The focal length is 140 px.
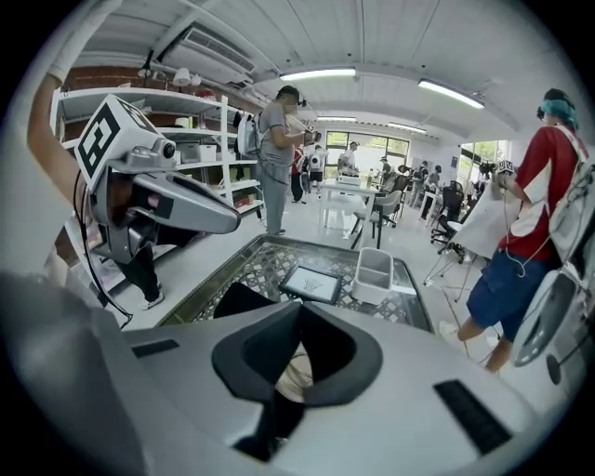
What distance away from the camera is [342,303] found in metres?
0.338

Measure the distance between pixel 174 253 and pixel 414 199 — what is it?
20.961ft

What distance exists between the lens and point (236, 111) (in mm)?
1600

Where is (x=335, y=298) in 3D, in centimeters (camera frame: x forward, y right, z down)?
(32.4, 8.2, 16.5)

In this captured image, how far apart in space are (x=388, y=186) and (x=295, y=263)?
3561mm

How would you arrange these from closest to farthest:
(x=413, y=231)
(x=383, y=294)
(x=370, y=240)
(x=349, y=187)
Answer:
(x=383, y=294)
(x=349, y=187)
(x=370, y=240)
(x=413, y=231)

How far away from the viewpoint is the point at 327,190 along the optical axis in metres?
1.384

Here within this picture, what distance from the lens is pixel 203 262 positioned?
1.369 metres

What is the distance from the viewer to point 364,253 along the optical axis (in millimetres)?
393

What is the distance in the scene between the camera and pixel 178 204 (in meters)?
0.084

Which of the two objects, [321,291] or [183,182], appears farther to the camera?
[321,291]

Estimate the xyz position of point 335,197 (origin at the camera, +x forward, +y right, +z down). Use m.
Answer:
(1.739, 0.424, -0.458)

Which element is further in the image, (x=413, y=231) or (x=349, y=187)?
(x=413, y=231)

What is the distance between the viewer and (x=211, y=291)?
13.28 inches

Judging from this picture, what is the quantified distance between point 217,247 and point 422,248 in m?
3.066

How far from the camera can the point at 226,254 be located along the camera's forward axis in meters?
1.544

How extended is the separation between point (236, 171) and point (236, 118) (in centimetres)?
83.0

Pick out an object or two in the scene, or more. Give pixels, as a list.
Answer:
- case (294, 377)
